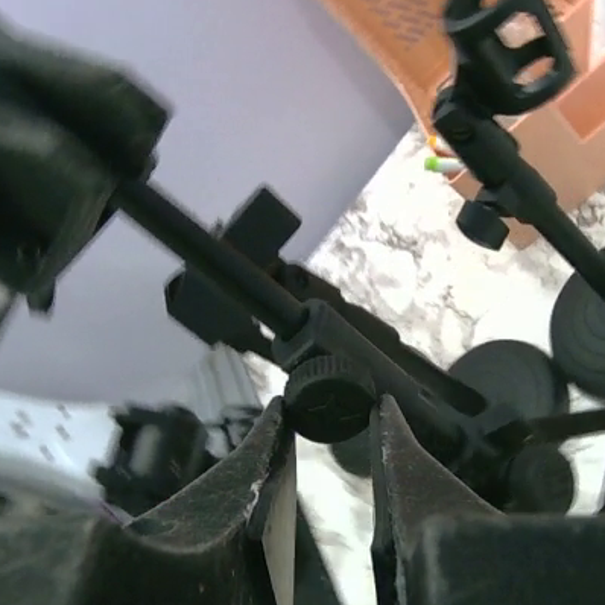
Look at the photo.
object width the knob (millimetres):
21
